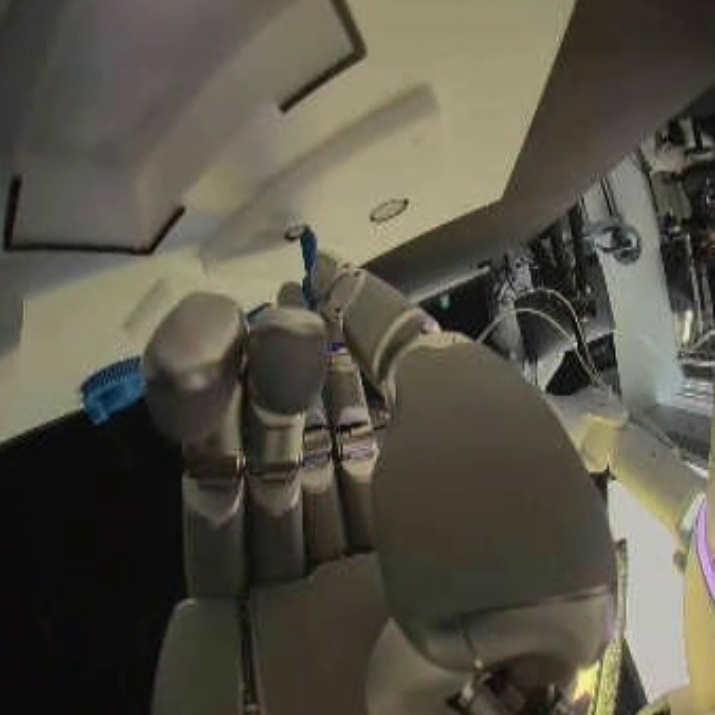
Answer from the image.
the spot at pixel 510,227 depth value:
35cm.
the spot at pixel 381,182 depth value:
12cm.
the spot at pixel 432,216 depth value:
20cm.
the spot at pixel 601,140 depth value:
14cm.
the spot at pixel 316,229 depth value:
14cm.
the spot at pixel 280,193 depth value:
10cm.
